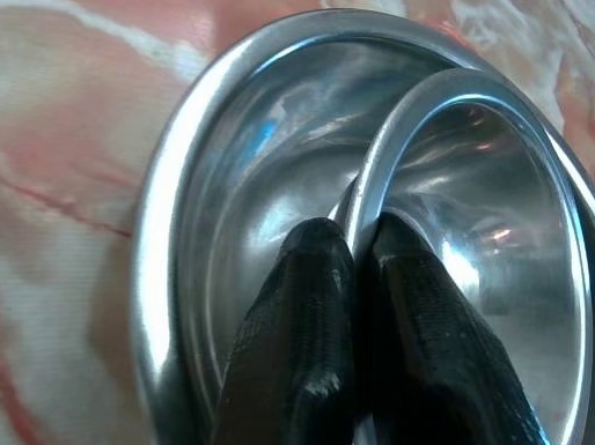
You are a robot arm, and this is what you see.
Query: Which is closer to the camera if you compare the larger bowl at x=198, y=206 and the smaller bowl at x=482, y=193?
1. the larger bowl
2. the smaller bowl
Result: 1. the larger bowl
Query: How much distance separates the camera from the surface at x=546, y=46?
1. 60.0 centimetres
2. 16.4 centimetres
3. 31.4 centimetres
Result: 3. 31.4 centimetres
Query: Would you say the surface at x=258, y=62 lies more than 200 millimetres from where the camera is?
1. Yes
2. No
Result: 2. No
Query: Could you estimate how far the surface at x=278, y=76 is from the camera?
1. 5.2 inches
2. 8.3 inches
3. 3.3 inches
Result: 1. 5.2 inches
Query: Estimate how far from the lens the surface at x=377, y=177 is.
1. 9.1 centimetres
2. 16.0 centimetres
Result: 1. 9.1 centimetres
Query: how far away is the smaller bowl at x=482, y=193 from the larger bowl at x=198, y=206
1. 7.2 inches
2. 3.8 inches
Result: 2. 3.8 inches
